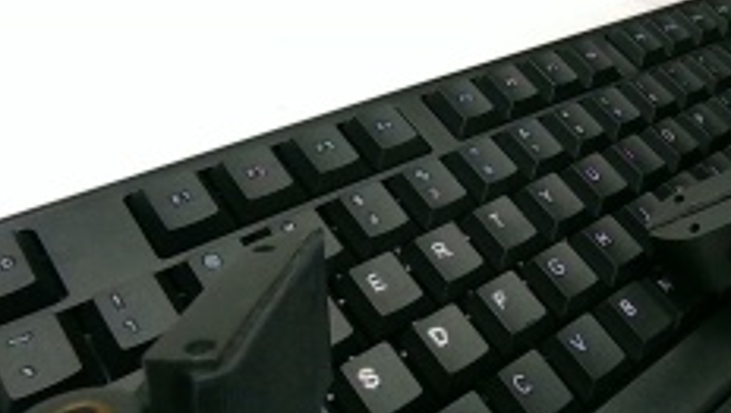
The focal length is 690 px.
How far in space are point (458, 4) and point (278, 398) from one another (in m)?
0.220

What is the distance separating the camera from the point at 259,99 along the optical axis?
0.728 ft

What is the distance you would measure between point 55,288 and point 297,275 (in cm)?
8.0

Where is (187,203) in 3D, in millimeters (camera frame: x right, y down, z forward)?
(-39, -1, 163)

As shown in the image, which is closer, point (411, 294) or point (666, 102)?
point (411, 294)

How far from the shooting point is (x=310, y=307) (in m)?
0.097

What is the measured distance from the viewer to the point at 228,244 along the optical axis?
6.25 inches

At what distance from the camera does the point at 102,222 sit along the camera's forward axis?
0.161m

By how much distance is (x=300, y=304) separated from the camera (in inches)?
3.68

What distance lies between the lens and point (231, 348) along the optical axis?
75 mm

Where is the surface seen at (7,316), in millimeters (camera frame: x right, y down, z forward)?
(-68, 22, 146)

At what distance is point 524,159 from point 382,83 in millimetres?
65

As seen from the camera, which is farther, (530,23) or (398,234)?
(530,23)

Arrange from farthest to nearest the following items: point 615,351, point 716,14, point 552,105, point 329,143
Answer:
point 716,14
point 552,105
point 329,143
point 615,351

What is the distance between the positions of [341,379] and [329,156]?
0.060 m

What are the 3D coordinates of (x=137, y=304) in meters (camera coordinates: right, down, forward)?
(-0.045, 0.020, 0.147)

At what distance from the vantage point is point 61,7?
0.235 meters

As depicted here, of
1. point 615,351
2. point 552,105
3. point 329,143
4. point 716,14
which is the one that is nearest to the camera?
point 615,351

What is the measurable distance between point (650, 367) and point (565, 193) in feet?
0.170

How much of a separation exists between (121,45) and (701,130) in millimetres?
187

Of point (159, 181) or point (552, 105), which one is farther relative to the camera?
point (552, 105)

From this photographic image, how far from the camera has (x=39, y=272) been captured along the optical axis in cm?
15.0

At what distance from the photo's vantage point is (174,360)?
0.072 m
